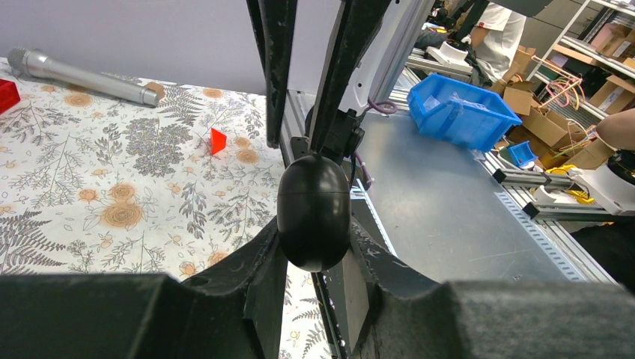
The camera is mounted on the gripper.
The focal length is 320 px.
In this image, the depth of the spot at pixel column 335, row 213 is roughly 0.099 metres.
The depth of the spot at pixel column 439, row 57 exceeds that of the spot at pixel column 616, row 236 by 0.574 metres.
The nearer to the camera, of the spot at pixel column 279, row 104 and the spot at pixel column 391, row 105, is the spot at pixel column 279, row 104.
